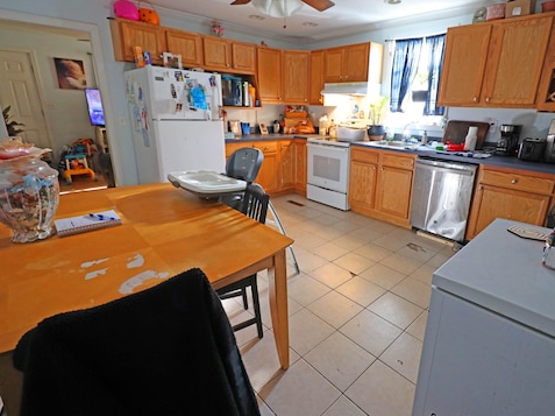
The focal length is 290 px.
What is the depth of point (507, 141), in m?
2.928
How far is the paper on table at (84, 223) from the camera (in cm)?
134.3
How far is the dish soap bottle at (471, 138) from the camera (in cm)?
309.0
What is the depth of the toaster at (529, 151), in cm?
267.2
